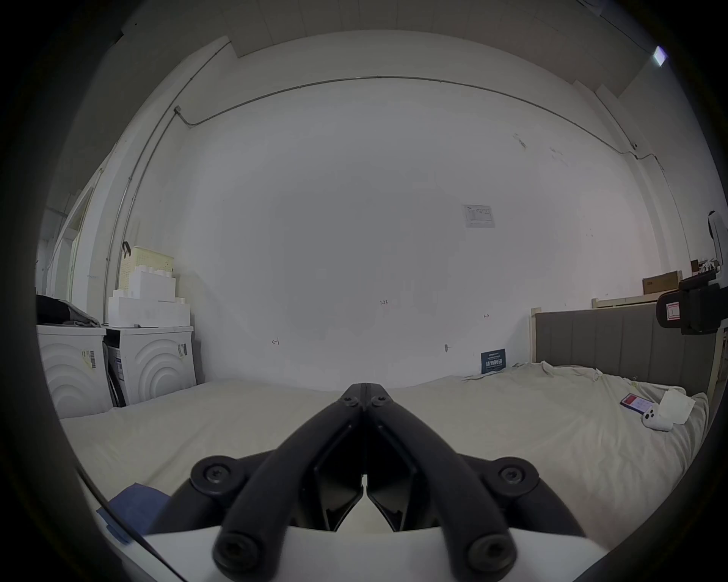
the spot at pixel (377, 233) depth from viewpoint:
1.216 m
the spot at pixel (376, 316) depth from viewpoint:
1.161 m
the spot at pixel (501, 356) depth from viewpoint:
1.094 m
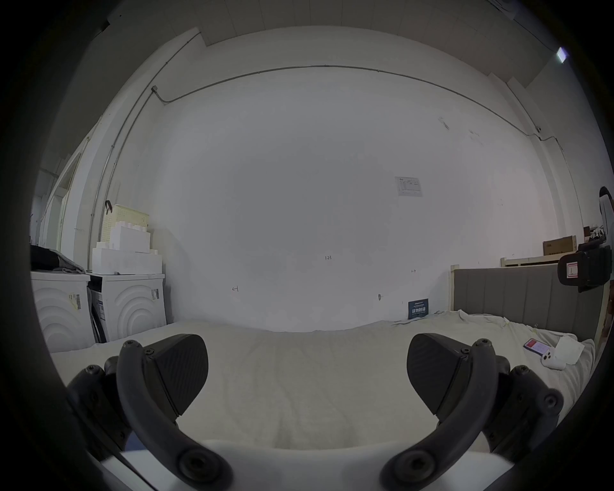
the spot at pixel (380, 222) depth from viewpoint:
1.178 m
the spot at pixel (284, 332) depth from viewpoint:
1.022 m
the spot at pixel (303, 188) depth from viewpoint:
1.226 m
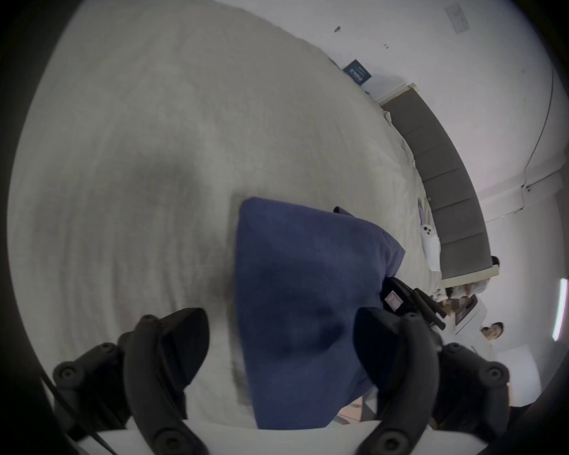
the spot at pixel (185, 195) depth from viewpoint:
0.107 m
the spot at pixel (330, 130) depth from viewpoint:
0.271 m
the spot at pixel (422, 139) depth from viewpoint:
0.711 m
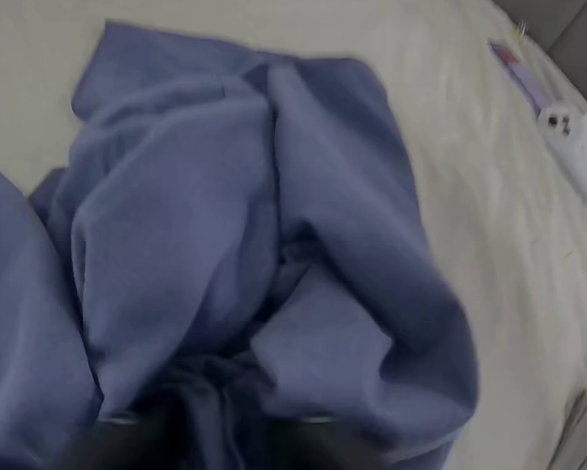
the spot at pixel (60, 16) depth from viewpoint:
0.183 m
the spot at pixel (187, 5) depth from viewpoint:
0.227 m
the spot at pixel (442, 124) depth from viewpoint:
0.269 m
